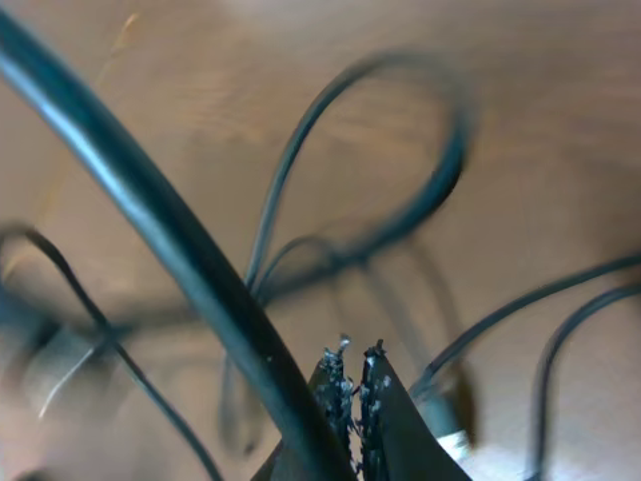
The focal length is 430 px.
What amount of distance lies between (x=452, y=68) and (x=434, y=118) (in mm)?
36

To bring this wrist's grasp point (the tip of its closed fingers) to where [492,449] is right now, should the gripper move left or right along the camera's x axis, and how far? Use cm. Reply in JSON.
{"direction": "right", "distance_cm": 7.4}

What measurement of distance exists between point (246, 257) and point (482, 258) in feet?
0.64

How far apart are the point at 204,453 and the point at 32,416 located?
32.7 centimetres

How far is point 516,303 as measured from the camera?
20.7 centimetres

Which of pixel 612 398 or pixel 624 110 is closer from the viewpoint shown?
pixel 612 398

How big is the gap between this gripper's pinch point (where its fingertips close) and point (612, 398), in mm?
142

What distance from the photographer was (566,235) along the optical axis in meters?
0.20

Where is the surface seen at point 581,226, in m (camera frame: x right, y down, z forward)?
(0.124, -0.007, 0.198)

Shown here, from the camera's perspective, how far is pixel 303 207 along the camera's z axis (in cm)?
32.8

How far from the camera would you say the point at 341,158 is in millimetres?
319

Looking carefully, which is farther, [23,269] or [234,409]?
[23,269]

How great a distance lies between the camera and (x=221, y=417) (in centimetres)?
31.5

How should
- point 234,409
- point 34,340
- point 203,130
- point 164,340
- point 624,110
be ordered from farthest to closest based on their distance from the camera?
point 34,340, point 203,130, point 164,340, point 234,409, point 624,110

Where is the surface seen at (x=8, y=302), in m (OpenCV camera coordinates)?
(-0.490, 0.098, 0.702)

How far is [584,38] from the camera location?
0.743ft

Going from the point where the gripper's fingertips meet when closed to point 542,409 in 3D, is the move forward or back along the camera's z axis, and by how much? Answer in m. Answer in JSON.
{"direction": "forward", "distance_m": 0.091}

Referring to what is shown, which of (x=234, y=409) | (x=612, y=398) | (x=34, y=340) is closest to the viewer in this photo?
(x=612, y=398)

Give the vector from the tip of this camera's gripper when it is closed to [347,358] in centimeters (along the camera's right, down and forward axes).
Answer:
(1.2, 3.7, 16.6)

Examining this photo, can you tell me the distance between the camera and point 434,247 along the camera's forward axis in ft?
0.81

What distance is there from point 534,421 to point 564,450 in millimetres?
15

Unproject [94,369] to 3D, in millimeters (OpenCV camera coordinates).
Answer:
(-233, 133, 458)

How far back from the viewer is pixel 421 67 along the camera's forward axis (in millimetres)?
296

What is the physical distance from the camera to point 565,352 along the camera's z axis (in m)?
0.19

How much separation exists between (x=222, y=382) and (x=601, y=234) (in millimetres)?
265

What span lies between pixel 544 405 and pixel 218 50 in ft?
1.60

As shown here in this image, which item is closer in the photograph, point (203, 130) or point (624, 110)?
point (624, 110)
